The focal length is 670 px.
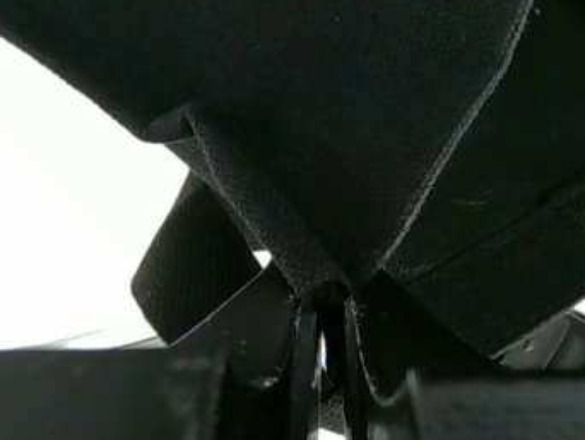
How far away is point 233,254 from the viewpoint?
172 mm

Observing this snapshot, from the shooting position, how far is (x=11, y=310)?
35.0 centimetres

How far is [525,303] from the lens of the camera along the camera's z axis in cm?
17.3

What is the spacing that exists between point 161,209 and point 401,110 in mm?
282

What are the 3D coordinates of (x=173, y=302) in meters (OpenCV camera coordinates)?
(-0.030, 0.020, 0.172)

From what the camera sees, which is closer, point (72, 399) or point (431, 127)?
point (72, 399)

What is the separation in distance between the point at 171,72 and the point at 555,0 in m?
0.17

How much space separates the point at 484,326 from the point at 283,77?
0.09 m

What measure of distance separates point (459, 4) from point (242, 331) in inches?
2.47

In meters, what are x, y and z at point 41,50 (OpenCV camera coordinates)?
(-0.053, -0.036, 0.140)

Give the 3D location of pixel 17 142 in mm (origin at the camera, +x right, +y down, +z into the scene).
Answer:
(-129, -37, 317)

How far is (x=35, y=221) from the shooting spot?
1.109 ft

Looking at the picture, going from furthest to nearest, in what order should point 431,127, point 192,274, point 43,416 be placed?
1. point 192,274
2. point 431,127
3. point 43,416

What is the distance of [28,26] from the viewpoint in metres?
0.14

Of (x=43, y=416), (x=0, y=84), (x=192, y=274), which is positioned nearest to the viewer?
(x=43, y=416)

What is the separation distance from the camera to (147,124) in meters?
0.13

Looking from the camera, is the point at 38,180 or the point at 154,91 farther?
the point at 38,180

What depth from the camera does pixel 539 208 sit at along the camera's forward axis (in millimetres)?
184

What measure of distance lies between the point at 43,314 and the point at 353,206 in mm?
286

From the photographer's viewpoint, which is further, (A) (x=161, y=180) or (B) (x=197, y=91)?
(A) (x=161, y=180)

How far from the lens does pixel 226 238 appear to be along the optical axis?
0.17m

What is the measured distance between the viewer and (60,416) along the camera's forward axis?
0.109ft

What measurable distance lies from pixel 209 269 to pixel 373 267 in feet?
0.23
